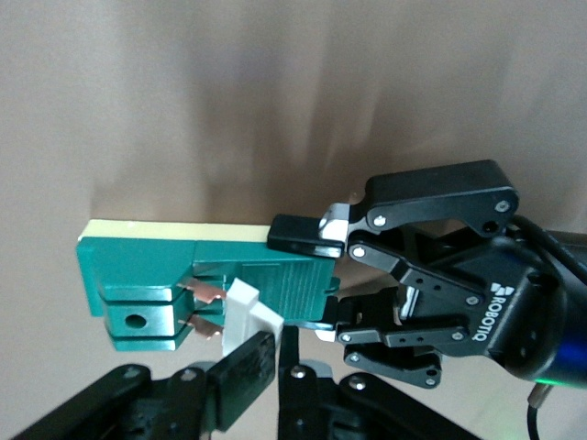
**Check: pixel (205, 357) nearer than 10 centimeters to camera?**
no

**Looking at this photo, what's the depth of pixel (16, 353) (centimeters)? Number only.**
21.1

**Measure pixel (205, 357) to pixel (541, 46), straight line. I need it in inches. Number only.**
10.0

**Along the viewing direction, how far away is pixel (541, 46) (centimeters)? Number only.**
15.9

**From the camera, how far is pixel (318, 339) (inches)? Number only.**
9.5

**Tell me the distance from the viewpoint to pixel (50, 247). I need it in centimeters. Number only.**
17.7

